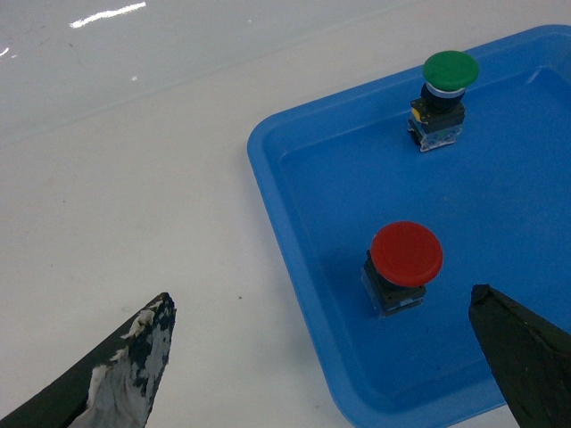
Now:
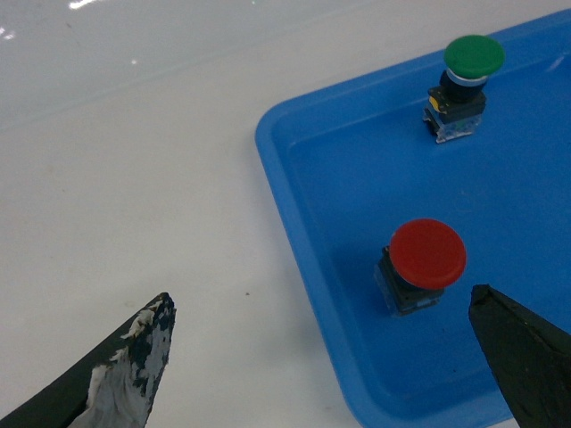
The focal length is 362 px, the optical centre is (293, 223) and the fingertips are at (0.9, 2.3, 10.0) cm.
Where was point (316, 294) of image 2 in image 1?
[305, 297]
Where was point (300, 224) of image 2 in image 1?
[290, 230]
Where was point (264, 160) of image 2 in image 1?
[256, 170]
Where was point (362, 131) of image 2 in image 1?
[350, 141]
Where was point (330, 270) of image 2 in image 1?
[319, 274]
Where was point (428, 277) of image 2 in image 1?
[408, 276]
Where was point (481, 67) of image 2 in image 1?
[457, 80]
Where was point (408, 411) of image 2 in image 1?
[393, 407]
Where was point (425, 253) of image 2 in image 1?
[405, 253]
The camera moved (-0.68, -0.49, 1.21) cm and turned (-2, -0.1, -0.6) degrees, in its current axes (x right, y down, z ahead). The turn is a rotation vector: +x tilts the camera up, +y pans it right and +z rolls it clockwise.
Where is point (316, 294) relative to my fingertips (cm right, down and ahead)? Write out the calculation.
Same point in image 1: (305, 297)
Lens distortion: small
Without the rotation = (305, 297) rotated by (2, 0.1, 0.6) degrees = (305, 284)
Parallax in x = 305 - 316 = -11 px
Pixels from centre = 305 - 293 = 12 px
Depth = (focal length · move right - pixels from centre · move ahead) / parallax = (362 · (-0.68) - 12 · 1.21) / (-11) = (-246.16 - 14.52) / (-11) = -260.68 / (-11) = 23.7 cm
Right of the camera = (x - centre x) · depth / focal length = (316 - 293) · 23.7 / 362 = 1.5 cm
Down from the camera = (y - centre y) · depth / focal length = (294 - 223) · 23.7 / 362 = 4.6 cm
Offset = (right, down, depth) - fingertips = (1.5, 4.6, 23.7) - (0.9, 2.3, 10.0) = (0.6, 2.3, 13.7) cm
Would closing now pinch that exact spot? no
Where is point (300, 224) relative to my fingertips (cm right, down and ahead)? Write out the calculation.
Same point in image 1: (290, 230)
Lens distortion: small
Without the rotation = (290, 230) rotated by (2, 0.1, 0.6) degrees = (291, 217)
Parallax in x = 291 - 300 = -9 px, too small to triangulate
Depth ≈ 25.4 cm
Right of the camera = (x - centre x) · depth / focal length = (300 - 293) · 25.4 / 362 = 0.5 cm
Down from the camera = (y - centre y) · depth / focal length = (224 - 223) · 25.4 / 362 = 0.1 cm
Offset = (right, down, depth) - fingertips = (0.5, 0.1, 25.4) - (0.9, 2.3, 10.0) = (-0.4, -2.2, 15.4) cm
Would closing now pinch that exact spot? no
